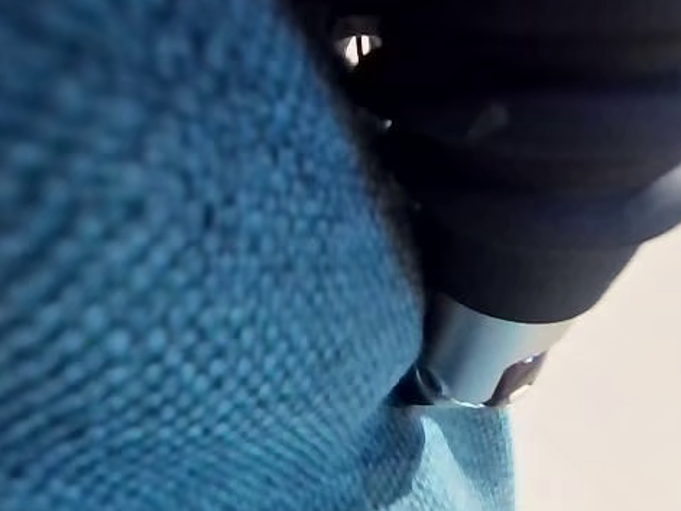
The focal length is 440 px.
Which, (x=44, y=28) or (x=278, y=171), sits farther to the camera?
(x=278, y=171)

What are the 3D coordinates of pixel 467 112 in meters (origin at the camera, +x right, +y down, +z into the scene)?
(0.020, -0.023, 0.071)

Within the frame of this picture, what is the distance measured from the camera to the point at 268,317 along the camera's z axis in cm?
6.6

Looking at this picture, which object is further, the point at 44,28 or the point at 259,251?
the point at 259,251

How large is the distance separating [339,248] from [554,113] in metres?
0.040

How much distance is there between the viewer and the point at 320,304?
3.00 inches

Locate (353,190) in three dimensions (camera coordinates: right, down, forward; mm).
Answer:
(2, -11, 76)

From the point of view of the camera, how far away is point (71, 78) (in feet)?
0.133

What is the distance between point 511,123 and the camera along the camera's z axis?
2.74 inches

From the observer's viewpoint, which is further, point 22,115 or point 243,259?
point 243,259

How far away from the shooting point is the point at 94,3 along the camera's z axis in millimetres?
40

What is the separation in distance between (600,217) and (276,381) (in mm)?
66

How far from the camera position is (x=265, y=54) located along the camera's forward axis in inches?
2.17

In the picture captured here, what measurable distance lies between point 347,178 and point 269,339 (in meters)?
0.030

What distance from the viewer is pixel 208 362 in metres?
0.060

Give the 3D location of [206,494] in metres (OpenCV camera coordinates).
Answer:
(-0.023, 0.041, 0.076)

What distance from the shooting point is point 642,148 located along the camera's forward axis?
7.1 centimetres

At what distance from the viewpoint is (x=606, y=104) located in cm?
6.7

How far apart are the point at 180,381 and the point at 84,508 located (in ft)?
0.075
